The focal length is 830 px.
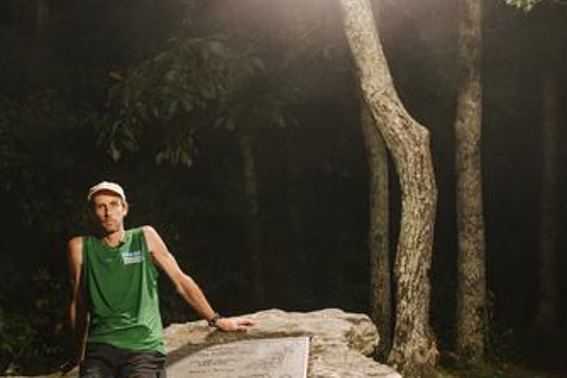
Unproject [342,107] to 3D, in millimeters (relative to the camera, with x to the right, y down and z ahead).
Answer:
(1423, -1937, 19892)

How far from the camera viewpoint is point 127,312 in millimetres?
6343

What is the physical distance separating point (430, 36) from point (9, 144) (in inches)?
325

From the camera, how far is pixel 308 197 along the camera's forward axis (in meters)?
22.4

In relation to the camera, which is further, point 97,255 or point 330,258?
point 330,258

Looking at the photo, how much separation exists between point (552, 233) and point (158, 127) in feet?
27.9

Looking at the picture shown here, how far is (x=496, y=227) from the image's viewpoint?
1026 inches

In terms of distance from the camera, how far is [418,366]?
8196 millimetres

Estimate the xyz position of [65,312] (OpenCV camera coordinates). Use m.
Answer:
(-3.86, 2.19, 14.66)

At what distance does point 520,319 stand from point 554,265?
333cm

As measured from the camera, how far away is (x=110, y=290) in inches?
250

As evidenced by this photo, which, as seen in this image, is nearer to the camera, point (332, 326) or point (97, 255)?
point (97, 255)

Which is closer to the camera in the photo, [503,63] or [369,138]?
[369,138]

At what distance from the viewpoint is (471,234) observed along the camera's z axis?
1190cm

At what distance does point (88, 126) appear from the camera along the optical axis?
674 inches

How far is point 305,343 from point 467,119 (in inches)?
237

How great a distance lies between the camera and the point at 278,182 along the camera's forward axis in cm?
2169

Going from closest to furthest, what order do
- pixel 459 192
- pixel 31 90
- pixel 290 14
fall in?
pixel 459 192 → pixel 290 14 → pixel 31 90

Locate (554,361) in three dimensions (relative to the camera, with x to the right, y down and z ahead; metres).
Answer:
(4.64, 2.96, 13.89)

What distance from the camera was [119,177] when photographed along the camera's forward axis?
17388 millimetres

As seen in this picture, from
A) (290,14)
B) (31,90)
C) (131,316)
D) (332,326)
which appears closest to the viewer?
(131,316)

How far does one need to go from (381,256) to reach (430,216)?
4394 millimetres

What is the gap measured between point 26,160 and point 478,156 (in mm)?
8635
